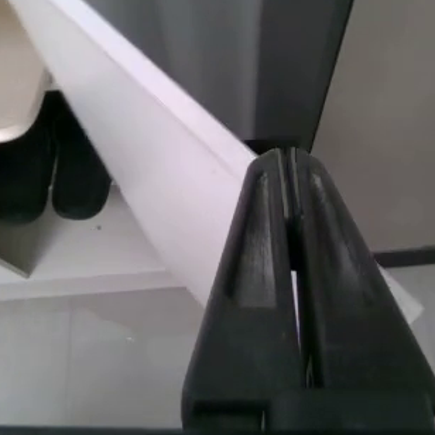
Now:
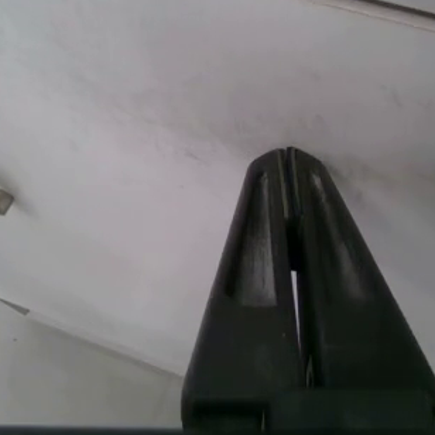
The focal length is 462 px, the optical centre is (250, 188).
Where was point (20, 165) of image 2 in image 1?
out of view
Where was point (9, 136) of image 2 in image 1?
out of view
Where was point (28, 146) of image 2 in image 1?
out of view
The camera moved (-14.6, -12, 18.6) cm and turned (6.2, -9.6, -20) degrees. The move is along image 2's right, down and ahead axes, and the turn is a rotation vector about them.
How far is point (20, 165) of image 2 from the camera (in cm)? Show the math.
Match in image 1: out of view, so can't triangulate
Estimated depth ≈ 30.6 cm
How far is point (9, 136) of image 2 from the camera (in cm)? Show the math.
Match in image 1: out of view, so can't triangulate
Estimated depth ≈ 27.6 cm
